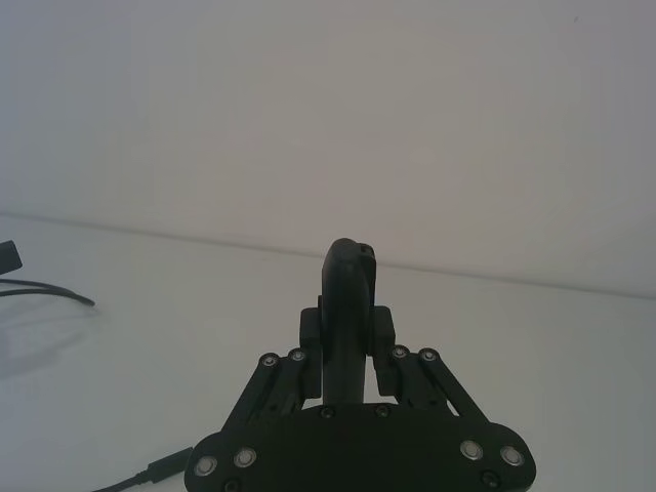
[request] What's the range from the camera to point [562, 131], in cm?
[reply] 44.9 centimetres
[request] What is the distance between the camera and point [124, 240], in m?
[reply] 0.576 metres
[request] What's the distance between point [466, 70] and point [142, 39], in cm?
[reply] 40.1 centimetres
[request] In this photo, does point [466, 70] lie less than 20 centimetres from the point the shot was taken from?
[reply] No
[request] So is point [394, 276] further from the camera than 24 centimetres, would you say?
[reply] Yes
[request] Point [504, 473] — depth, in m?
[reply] 0.094 metres
